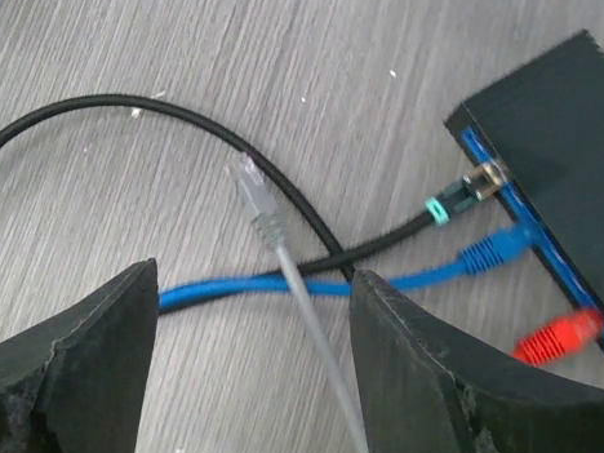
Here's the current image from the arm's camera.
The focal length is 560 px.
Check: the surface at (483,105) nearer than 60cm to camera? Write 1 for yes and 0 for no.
1

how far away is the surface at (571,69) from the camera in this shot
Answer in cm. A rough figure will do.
25cm

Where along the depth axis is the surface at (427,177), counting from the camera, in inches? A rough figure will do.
10in

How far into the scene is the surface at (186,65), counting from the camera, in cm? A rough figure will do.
28cm

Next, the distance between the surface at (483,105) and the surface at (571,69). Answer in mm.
41mm

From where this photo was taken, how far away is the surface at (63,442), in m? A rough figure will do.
0.08m

